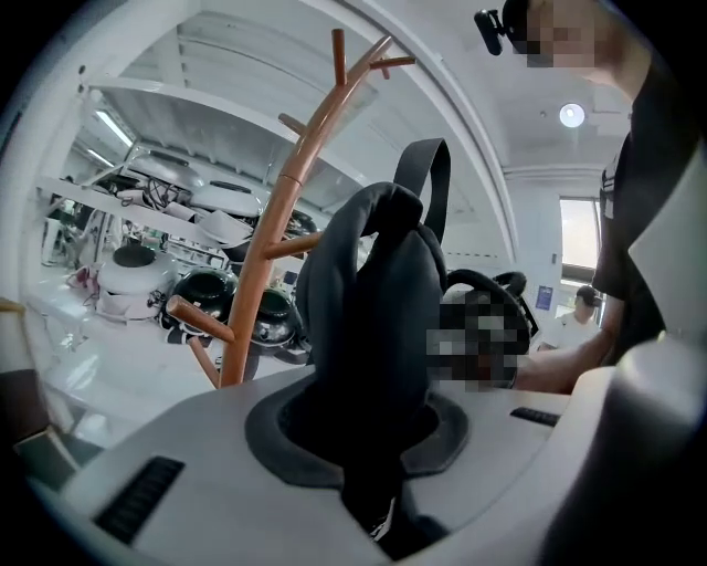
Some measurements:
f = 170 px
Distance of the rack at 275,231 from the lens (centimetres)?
17.9

